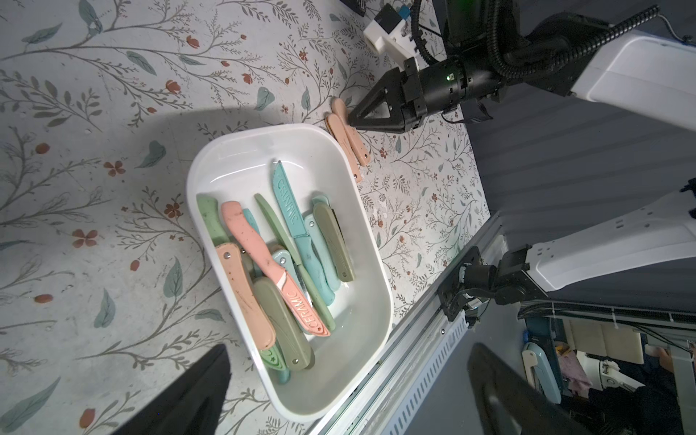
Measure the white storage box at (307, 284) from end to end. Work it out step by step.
True size ≈ 24.6 cm
Endpoints: (246, 130), (350, 392)
Size in the image = √((350 - 246)² + (392 - 130)²) = 282 px
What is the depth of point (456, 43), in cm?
30.5
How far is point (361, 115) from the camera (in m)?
0.359
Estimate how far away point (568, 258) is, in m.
0.372
